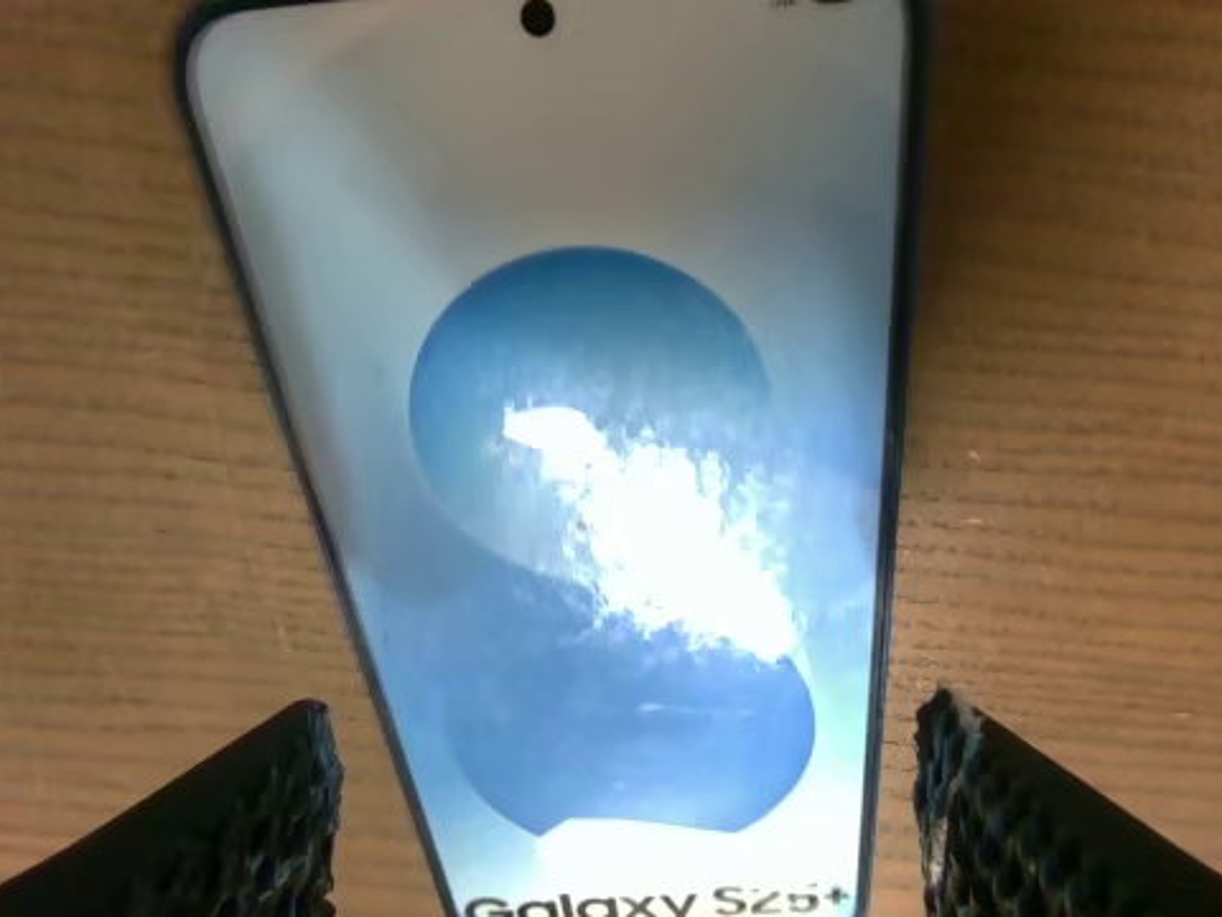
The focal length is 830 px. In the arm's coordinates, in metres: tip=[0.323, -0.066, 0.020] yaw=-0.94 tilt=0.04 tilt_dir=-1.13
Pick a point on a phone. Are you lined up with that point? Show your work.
Phone: at (563, 199)
Where the gripper would land: (628, 644)
Offset right in the image ~ -0.007 m
Offset up in the image ~ 0.058 m
Image right, in the arm's axes = (cos(yaw), sin(yaw)) = (cos(-0.94), sin(-0.94)) = (0.590, -0.808)
Image up, in the arm's axes = (-sin(yaw), cos(yaw)) = (0.808, 0.590)
Move = offset right * image right + offset up * image up = -0.007 * (0.590, -0.808) + 0.058 * (0.808, 0.590) = (0.043, 0.040) m
New position = tip + move = (0.323, -0.066) + (0.043, 0.040) = (0.366, -0.026) m
Length of the move = sqrt(0.043**2 + 0.040**2) = 0.059 m
Lined up (within 0.02 m)? 0.059 >= 0.02, so no
